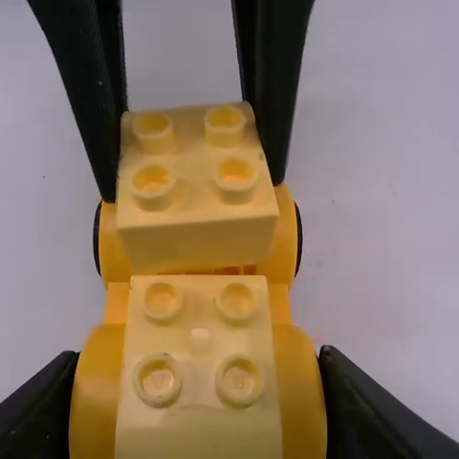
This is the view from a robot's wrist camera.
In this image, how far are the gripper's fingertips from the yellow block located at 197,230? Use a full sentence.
Measured from the fingertips, the yellow block located at 197,230 is 3.9cm away.
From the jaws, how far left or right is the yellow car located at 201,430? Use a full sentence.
For the fingers to line up with the yellow car located at 201,430, the hand should shift 0.1cm right.
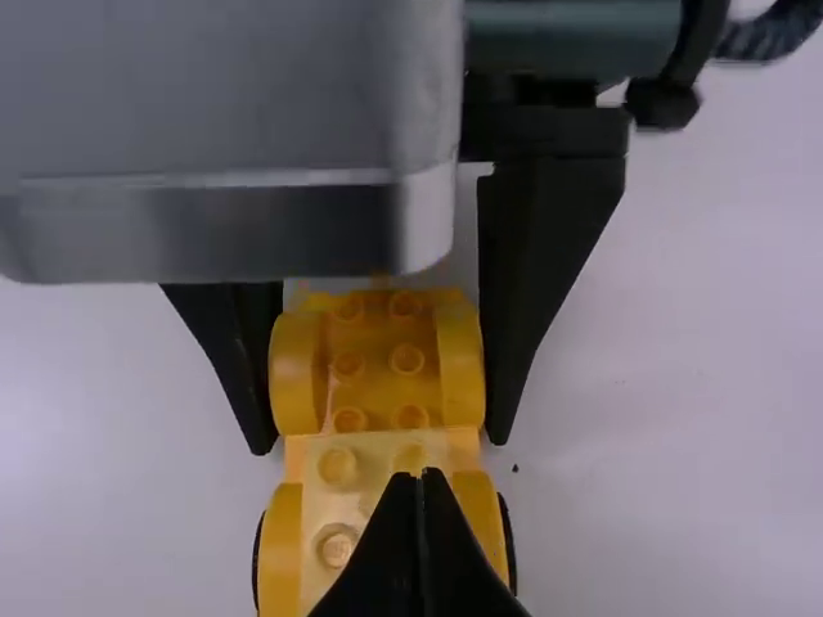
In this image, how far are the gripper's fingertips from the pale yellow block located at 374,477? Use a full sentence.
Measured from the fingertips, the pale yellow block located at 374,477 is 3.1cm away.
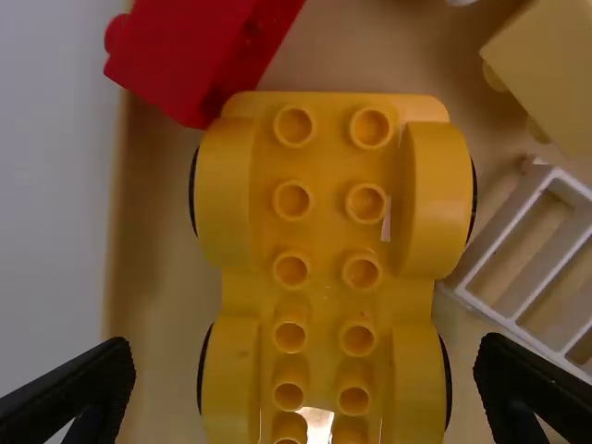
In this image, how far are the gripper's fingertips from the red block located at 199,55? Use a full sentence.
Measured from the fingertips, the red block located at 199,55 is 7.5cm away.
